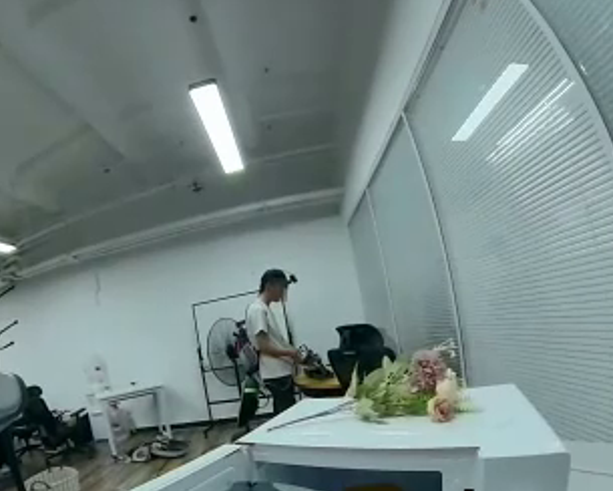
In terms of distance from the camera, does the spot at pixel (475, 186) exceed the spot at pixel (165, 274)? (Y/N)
N
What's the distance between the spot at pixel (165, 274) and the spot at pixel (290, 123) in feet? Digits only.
8.9
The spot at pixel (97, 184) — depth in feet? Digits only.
13.5
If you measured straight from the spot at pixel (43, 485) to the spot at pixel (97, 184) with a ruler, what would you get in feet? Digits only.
13.7
